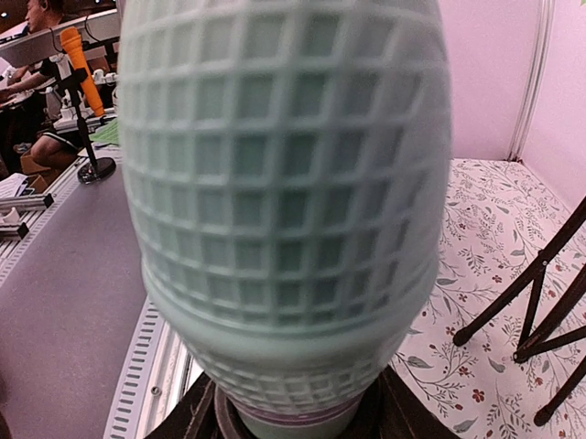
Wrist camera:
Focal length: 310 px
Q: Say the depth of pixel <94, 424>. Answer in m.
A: The depth is 0.244 meters.
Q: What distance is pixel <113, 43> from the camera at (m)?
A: About 0.652 meters.
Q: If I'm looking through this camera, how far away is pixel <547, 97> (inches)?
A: Estimated at 23.2 inches.
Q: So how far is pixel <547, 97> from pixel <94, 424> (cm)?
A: That's roughly 109.4 centimeters.
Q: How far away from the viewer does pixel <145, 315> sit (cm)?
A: 36.9 centimeters.
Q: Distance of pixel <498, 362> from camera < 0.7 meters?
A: Yep
